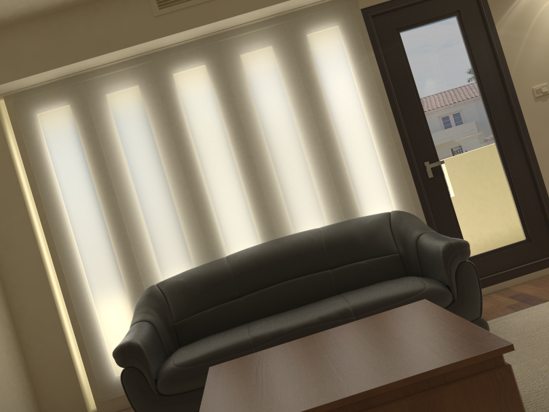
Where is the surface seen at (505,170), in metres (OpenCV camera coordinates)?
(1.87, -0.29, 4.88)

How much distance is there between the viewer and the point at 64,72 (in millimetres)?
4521

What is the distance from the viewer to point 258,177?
15.5ft

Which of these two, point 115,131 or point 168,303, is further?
point 115,131

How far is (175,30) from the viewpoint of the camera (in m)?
4.42

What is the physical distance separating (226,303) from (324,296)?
69cm

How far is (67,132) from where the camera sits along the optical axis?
183 inches

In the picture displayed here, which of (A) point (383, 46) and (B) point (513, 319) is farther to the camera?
(A) point (383, 46)

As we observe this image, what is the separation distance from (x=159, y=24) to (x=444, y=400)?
336 centimetres

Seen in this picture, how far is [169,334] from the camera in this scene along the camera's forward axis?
167 inches

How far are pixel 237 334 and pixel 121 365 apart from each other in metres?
0.73

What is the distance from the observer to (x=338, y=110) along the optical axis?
15.6 feet

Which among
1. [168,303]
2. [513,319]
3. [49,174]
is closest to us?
[513,319]

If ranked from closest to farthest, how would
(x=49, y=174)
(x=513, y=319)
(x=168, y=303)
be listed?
(x=513, y=319), (x=168, y=303), (x=49, y=174)

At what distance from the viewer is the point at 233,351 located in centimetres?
368

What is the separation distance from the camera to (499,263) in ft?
15.9

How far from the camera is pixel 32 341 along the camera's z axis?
4657mm

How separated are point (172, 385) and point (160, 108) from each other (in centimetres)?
213

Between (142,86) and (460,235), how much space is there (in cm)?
280

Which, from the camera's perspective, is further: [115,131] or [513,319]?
[115,131]

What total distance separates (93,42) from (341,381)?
3213mm

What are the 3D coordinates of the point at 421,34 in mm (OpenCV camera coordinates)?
(1194, -1387, 4866)

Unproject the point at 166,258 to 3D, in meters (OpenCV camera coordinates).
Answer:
(-0.84, 0.41, 4.69)
